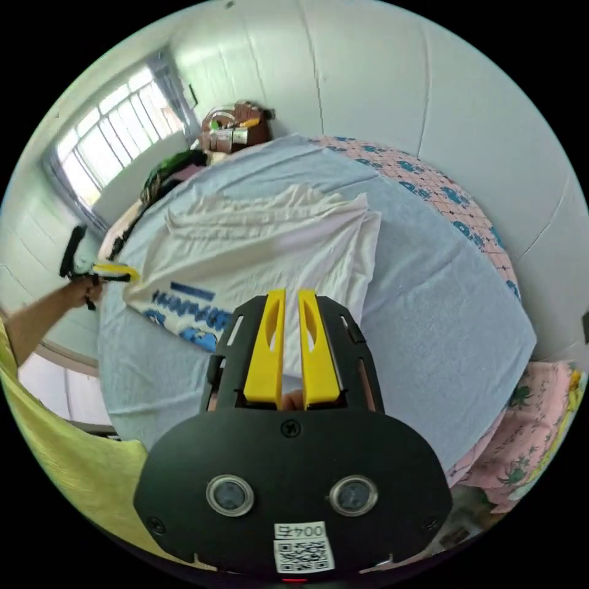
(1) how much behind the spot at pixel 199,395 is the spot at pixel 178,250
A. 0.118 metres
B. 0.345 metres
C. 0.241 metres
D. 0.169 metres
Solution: D
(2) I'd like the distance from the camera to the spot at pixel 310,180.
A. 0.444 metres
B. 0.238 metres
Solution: A
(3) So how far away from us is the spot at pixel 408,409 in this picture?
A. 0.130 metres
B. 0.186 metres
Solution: B
